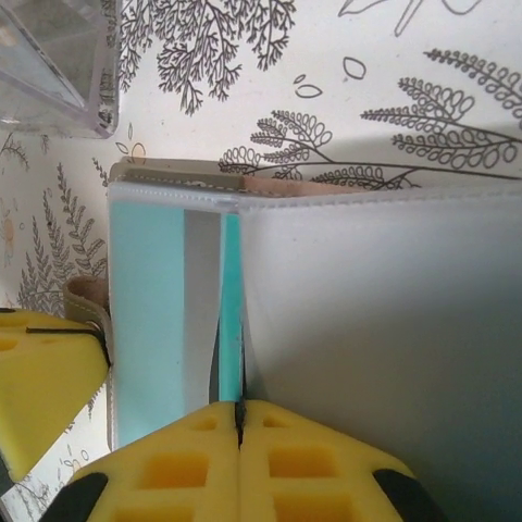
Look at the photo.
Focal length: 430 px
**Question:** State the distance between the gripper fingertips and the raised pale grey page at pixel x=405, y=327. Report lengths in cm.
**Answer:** 4.3 cm

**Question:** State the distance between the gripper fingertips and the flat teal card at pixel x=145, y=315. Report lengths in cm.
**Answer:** 4.0 cm

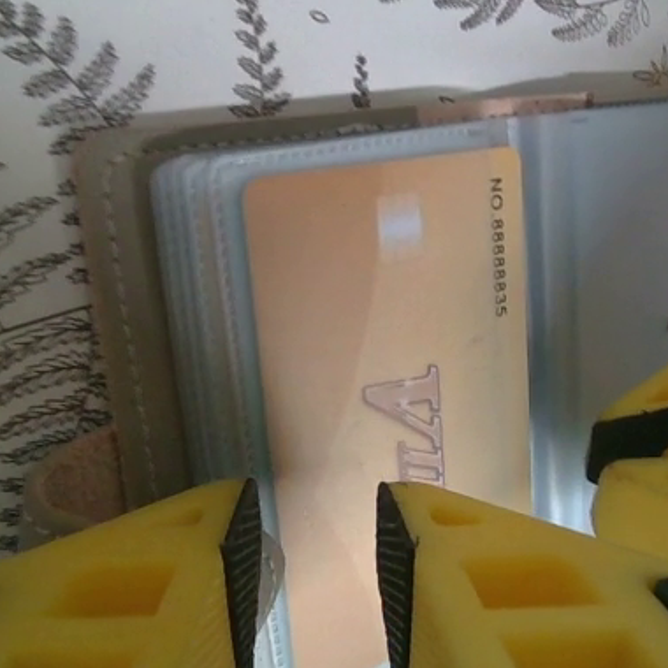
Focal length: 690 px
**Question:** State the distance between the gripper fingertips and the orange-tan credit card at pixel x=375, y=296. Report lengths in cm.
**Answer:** 3.3 cm

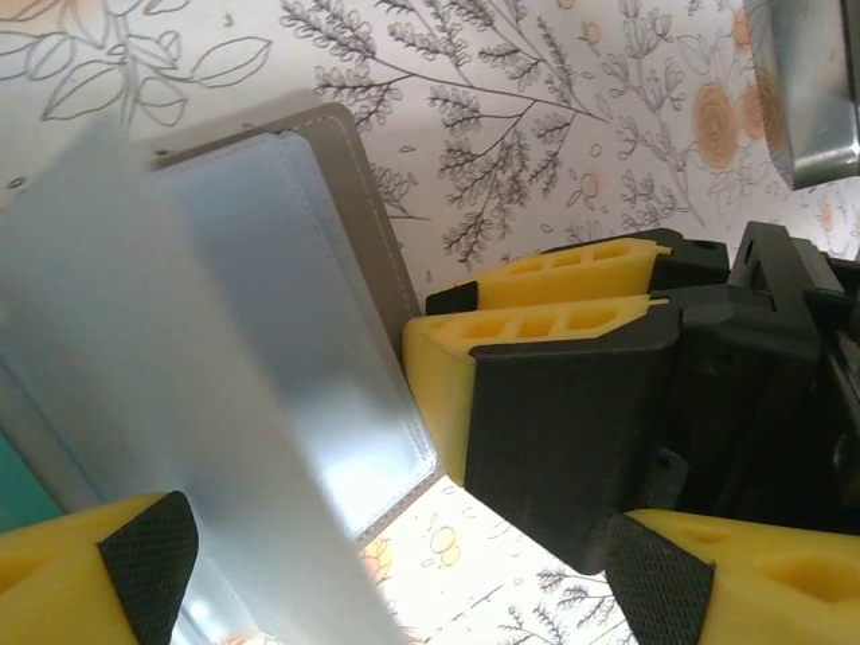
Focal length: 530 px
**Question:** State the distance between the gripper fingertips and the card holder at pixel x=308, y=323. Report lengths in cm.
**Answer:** 5.4 cm

